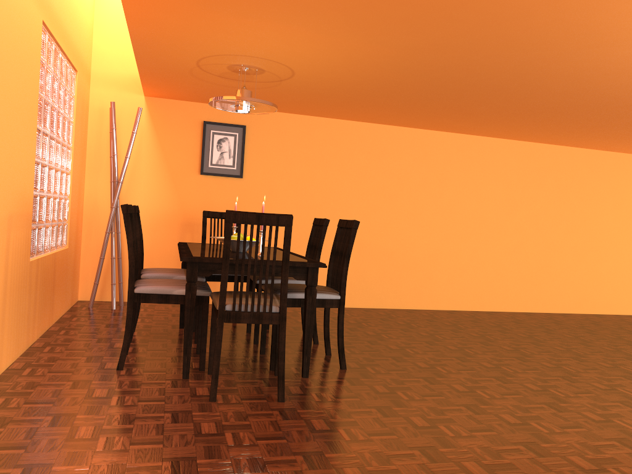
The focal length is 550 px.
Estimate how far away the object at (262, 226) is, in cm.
291.1
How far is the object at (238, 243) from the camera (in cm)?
314.6
